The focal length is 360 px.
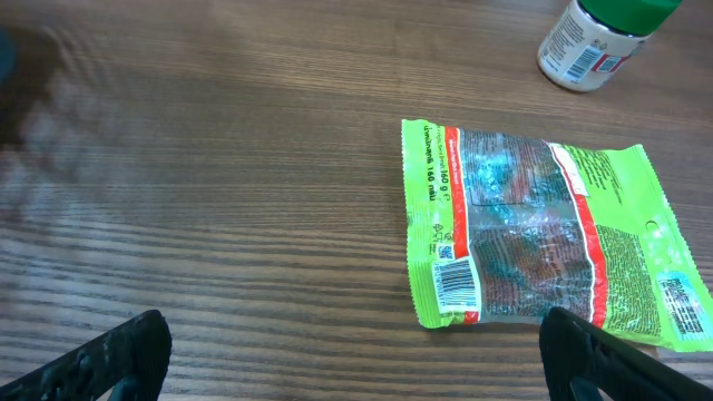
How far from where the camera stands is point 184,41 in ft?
0.92

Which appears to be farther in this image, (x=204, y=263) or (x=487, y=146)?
(x=487, y=146)

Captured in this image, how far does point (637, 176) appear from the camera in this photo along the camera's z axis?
0.818ft

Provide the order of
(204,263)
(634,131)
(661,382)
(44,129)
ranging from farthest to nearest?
1. (634,131)
2. (44,129)
3. (204,263)
4. (661,382)

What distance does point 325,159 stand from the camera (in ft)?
0.81

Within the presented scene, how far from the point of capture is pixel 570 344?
79 mm

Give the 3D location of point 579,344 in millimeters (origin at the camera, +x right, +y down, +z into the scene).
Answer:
(48, 31, 77)

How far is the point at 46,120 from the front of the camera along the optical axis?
0.744ft

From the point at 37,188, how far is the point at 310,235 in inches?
6.20

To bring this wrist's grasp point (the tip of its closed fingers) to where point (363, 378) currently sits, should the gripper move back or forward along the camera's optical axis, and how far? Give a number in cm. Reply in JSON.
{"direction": "forward", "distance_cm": 8.8}

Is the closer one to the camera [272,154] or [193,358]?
[193,358]

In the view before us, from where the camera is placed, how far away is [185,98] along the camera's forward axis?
0.831ft

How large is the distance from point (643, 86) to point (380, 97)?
0.27 m

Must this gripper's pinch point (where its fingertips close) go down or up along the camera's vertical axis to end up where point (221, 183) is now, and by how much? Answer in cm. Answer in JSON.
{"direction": "up", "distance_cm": 4.5}

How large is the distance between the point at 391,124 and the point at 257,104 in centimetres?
9.9

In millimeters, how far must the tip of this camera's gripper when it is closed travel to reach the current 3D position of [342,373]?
103

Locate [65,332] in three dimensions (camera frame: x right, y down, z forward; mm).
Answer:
(-141, 63, 172)

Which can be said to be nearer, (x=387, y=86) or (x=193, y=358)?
(x=193, y=358)

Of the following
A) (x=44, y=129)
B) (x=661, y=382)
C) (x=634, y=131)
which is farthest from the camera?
(x=634, y=131)

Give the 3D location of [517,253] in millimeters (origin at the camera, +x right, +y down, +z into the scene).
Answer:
(91, 30, 206)

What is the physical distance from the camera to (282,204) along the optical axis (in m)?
0.22

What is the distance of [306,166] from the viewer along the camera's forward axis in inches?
9.49

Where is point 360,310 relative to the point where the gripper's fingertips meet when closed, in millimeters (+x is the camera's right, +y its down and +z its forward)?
(2, 26, 104)

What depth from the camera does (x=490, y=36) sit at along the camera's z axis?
35.1 cm

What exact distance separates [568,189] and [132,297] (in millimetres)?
258

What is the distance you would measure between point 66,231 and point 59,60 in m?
0.14

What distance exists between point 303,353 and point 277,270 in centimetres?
4.7
